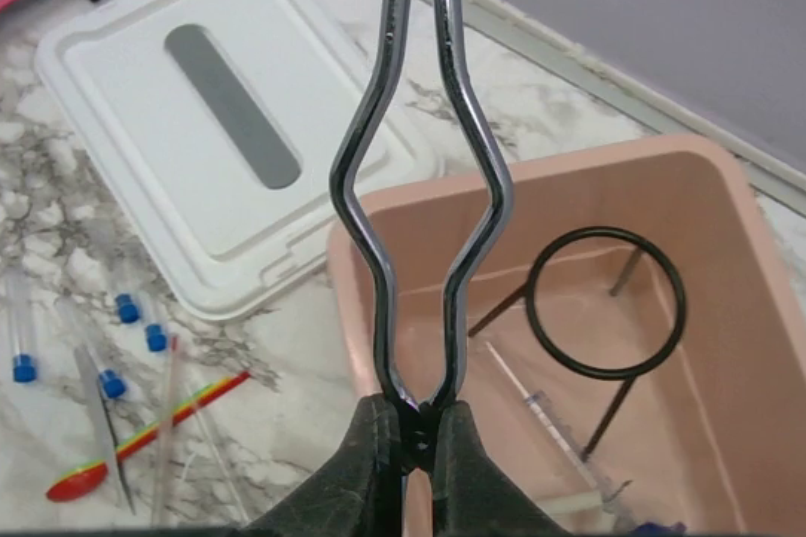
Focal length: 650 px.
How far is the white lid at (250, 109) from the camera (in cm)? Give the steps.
Physical span ≈ 21.2 cm
Edge pixels: (114, 193), (354, 46)
Span in pixels = √((354 − 114)² + (193 − 46)²) = 281 px
Distance from the camera = focal length × physical span ÷ span in pixels = 650 × 21.2 ÷ 281 = 49.0 cm
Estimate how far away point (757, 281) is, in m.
0.32
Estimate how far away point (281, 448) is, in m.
0.42
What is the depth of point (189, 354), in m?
0.44
